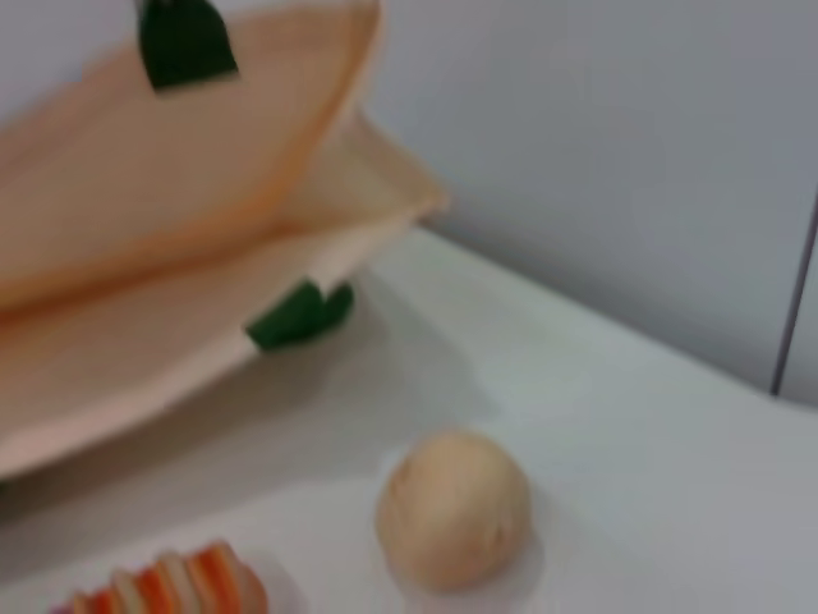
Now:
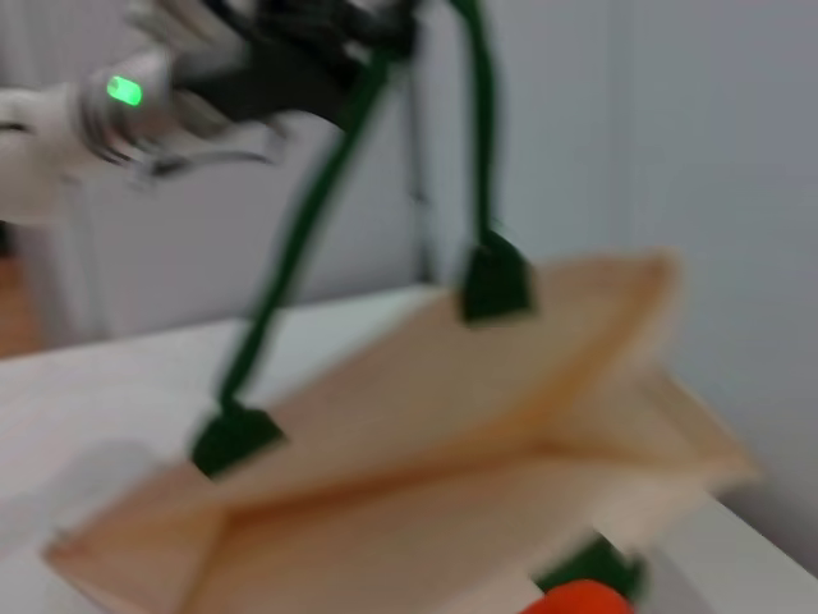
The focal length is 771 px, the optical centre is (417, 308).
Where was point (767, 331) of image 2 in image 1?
[472, 61]
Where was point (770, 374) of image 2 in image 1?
[479, 104]
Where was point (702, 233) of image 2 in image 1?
out of view
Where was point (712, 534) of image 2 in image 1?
[441, 261]
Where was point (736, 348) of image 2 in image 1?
[448, 86]
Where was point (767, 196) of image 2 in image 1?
out of view
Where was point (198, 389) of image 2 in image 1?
out of view
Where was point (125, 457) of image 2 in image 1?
out of view
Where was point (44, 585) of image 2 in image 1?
out of view
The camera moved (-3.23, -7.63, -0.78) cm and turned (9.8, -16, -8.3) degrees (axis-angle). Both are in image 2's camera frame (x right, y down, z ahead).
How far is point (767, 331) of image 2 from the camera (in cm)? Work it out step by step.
In image 1: (472, 61)
Lens distortion: small
Corrected for the turn = (472, 61) rotated by (-9.8, 16, 8.3) degrees = (719, 216)
Parallax in y = 216 − 331 = -115 px
Pixels from centre = 216 − 308 = -92 px
Depth = (focal length × move down − pixels from centre × move ahead) ÷ parallax = (771 × (-7.63) − (-92) × (-0.78)) ÷ (-115) = (-5882.73 − 71.76) ÷ (-115) = -5954.49 ÷ (-115) = 51.8 cm
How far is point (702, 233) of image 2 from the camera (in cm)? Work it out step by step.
In image 1: out of view, so can't triangulate
Depth by eye ≈ 56.9 cm
